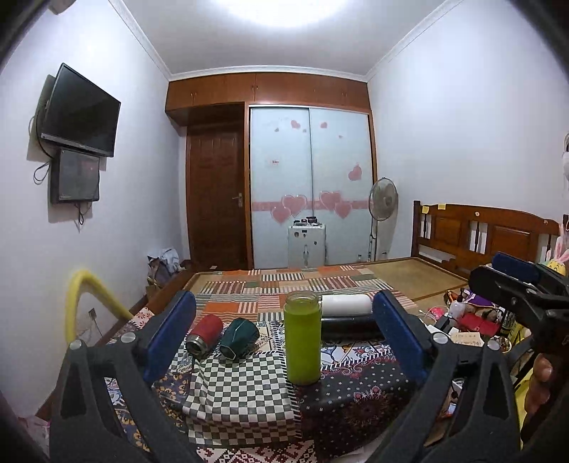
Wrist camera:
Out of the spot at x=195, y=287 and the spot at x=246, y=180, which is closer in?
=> the spot at x=195, y=287
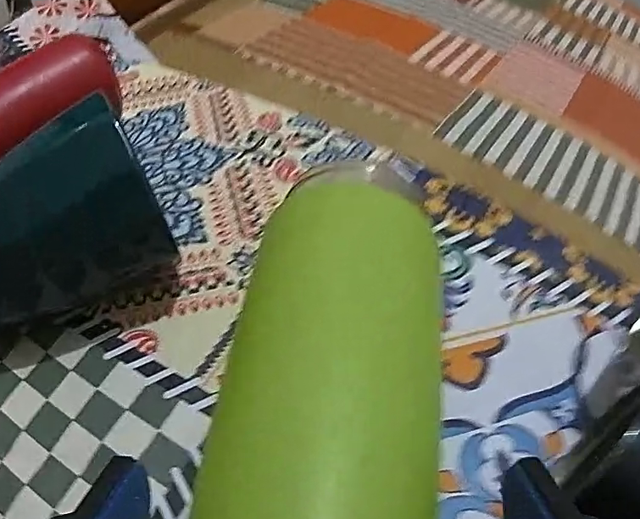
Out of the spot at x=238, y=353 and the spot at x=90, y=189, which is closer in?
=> the spot at x=238, y=353
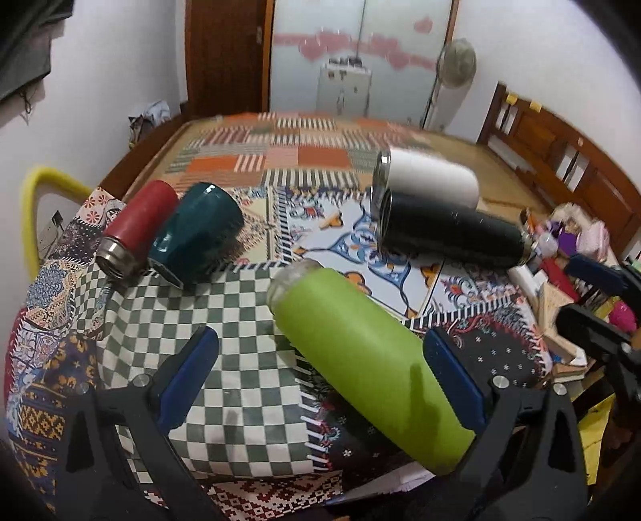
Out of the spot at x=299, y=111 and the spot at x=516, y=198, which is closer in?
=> the spot at x=516, y=198
